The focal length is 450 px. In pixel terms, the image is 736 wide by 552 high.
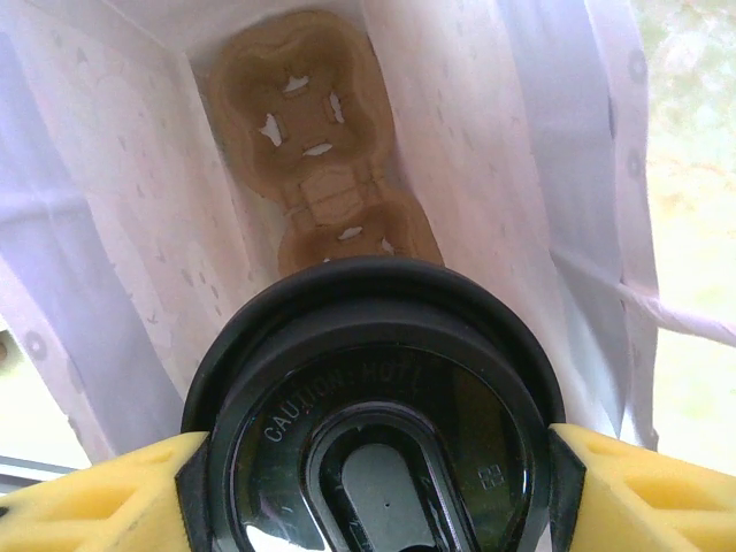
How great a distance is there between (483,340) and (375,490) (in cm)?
3.5

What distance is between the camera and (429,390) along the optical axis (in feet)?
0.278

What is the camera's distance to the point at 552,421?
0.097m

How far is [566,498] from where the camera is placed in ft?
0.264

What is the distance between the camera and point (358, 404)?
0.083m

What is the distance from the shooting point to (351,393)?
0.276 ft

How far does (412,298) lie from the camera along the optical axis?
0.303 feet

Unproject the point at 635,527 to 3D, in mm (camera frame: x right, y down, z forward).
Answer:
(36, 34, 60)

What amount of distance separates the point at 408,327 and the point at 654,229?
0.362 m

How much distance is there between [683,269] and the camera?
0.369 metres

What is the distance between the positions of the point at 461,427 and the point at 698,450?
0.440 m

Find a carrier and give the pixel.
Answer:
(305, 127)

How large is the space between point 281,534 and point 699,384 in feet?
1.423

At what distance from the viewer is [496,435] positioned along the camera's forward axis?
3.43 inches

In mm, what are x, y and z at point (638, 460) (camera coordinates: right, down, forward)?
(44, 31, 74)

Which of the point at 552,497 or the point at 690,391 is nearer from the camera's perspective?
the point at 552,497

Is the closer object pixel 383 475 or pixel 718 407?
pixel 383 475

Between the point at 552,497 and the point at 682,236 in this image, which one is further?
the point at 682,236
